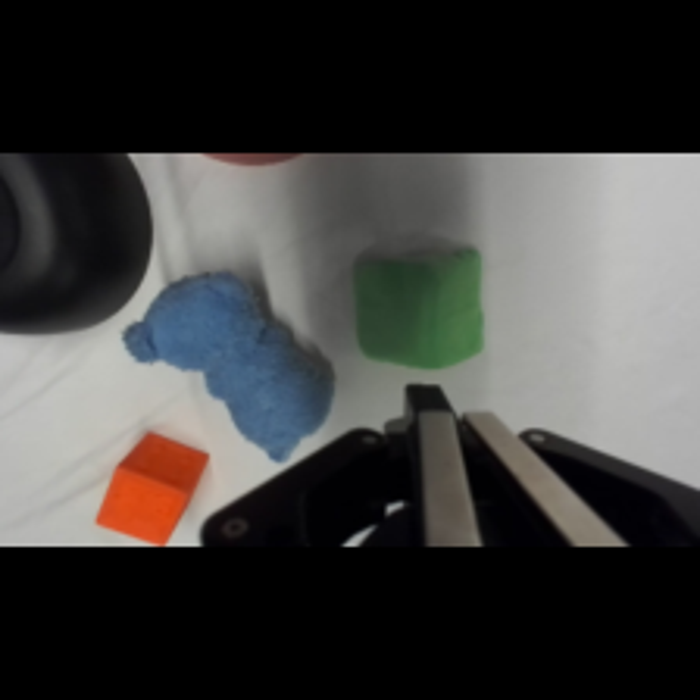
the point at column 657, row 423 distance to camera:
35 cm
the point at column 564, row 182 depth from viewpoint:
28 cm
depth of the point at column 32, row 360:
30 cm
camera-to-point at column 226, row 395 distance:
27 cm
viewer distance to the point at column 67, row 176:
23 cm
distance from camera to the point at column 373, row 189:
28 cm
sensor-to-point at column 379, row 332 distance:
28 cm
